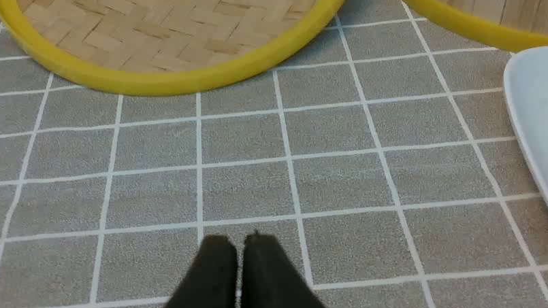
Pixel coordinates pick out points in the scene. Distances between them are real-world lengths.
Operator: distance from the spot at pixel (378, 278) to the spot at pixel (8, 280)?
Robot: 6.4 inches
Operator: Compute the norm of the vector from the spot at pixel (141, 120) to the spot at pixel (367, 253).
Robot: 5.8 inches
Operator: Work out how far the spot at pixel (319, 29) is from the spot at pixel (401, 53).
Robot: 2.1 inches
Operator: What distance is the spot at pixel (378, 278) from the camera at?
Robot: 10.7 inches
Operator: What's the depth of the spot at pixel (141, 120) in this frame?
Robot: 13.6 inches
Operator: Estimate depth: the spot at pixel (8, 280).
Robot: 10.7 inches
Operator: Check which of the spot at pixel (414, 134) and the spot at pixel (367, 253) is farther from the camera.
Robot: the spot at pixel (414, 134)
